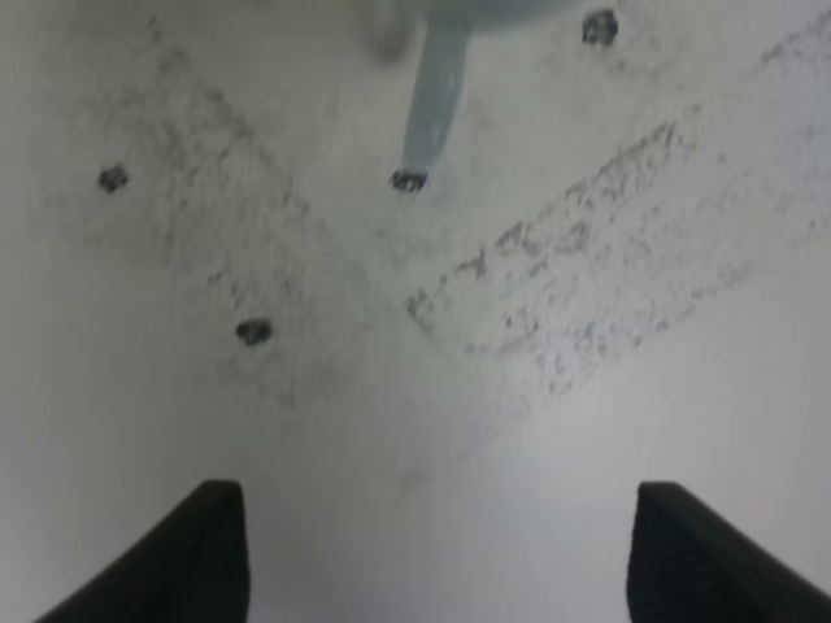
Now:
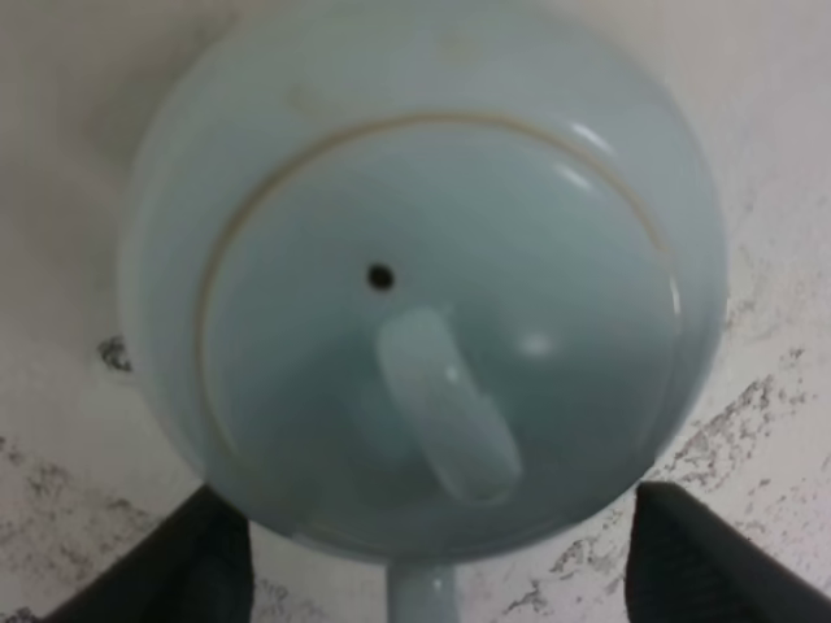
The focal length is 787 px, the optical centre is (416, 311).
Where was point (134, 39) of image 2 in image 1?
out of view
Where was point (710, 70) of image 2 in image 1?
out of view
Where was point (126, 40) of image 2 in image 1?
out of view
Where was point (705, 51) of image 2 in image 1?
out of view
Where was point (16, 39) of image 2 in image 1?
out of view
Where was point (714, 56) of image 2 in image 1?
out of view
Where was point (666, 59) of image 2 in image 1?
out of view
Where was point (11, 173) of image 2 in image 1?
out of view
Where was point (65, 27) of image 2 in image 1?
out of view
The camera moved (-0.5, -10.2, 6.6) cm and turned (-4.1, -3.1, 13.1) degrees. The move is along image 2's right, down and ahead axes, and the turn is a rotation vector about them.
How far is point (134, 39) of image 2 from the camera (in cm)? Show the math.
In image 1: out of view, so can't triangulate
Estimated depth: about 13.4 cm
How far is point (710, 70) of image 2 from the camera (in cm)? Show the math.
In image 1: out of view, so can't triangulate
Estimated depth: about 14.7 cm
